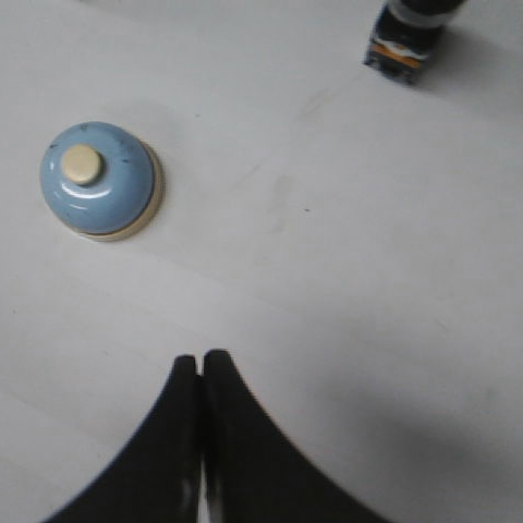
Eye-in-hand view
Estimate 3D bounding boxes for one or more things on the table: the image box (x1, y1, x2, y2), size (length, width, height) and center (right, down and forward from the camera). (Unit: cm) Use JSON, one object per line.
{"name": "blue dome button", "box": [40, 122, 163, 241], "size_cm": [5.7, 5.5, 4.3], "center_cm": [-8.3, -4.1, 27.4]}

